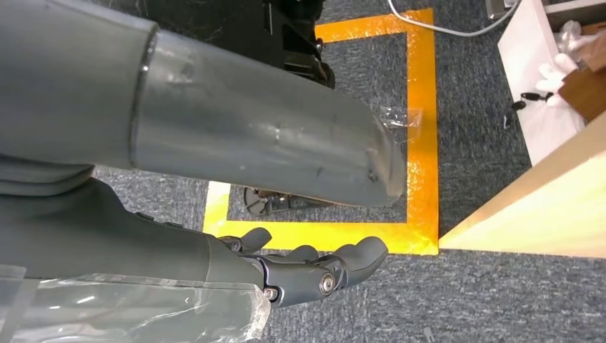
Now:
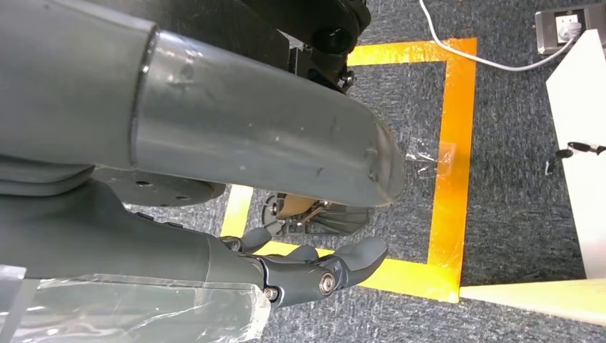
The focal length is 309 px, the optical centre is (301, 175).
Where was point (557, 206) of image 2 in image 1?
[517, 156]
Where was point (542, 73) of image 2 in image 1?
[493, 36]
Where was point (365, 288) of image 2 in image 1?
hidden
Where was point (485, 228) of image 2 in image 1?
[456, 183]
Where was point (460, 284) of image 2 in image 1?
[438, 237]
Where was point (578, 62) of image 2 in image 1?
[523, 21]
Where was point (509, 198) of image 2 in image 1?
[474, 153]
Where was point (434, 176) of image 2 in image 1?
[406, 140]
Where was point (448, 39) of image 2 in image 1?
[406, 11]
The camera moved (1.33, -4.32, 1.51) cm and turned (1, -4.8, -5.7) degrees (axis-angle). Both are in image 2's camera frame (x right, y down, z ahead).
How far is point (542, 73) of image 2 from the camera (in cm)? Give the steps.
Same point in image 1: (493, 36)
Lens distortion: small
Corrected for the turn = (493, 36) rotated by (-1, 4.8, 5.7) degrees = (543, 56)
Disparity in y = 56 - 73 = -17 px
Pixels from centre = 56 - 175 = -119 px
Depth = (focal length * move down - pixels from centre * move ahead) / disparity = (309 * (-4.32) - (-119) * 1.51) / (-17) = (-1334.88 - (-179.69)) / (-17) = -1155.19 / (-17) = 68.0 cm
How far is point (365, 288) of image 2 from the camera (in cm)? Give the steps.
Same point in image 1: hidden, so can't triangulate
Estimated depth ~ 65.5 cm
